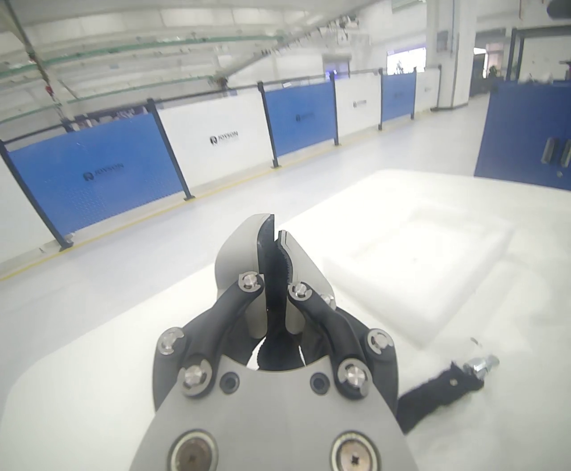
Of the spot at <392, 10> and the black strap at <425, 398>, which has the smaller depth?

the black strap at <425, 398>

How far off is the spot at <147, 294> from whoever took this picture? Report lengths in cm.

132.7 centimetres

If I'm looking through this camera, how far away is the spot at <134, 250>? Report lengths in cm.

187.4 centimetres

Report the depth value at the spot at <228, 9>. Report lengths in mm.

4562 millimetres

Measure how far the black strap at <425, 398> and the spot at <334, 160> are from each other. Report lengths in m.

3.452 metres

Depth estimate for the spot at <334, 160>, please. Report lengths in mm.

3281 millimetres

